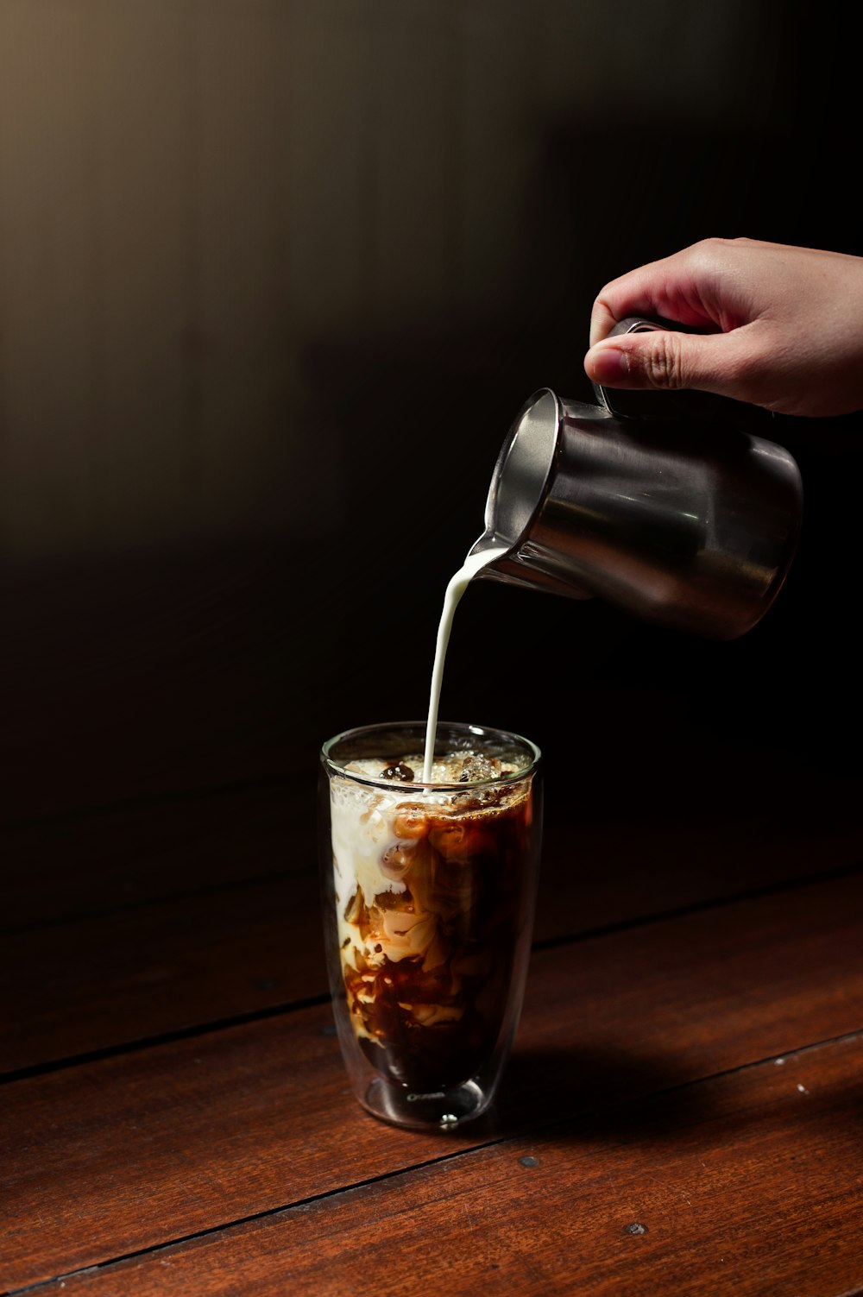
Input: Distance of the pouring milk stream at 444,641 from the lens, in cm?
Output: Around 78.2 centimetres.
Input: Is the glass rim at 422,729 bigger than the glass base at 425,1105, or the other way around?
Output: The glass rim is larger.
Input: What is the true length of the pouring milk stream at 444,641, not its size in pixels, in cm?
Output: That's around 8.8 centimetres.
